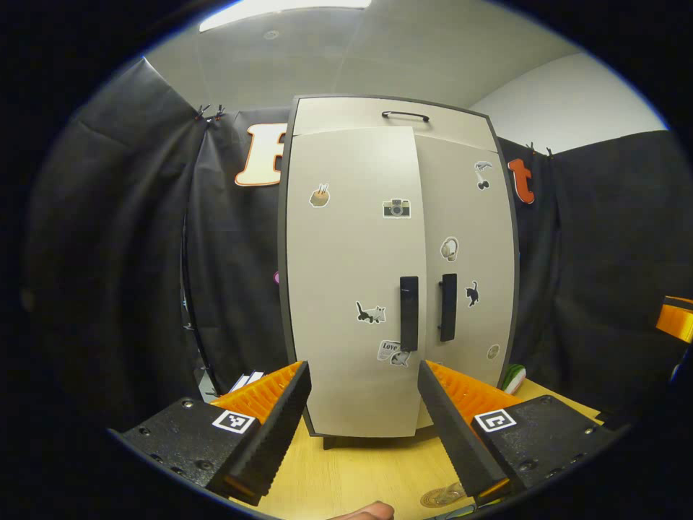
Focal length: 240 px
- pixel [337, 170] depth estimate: 41.1 cm
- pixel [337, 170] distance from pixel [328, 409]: 56.5 cm
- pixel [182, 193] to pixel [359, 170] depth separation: 18.0 cm
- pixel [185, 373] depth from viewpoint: 54.4 cm
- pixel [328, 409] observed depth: 40.7 cm
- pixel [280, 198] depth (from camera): 40.1 cm
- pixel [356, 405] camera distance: 40.7 cm
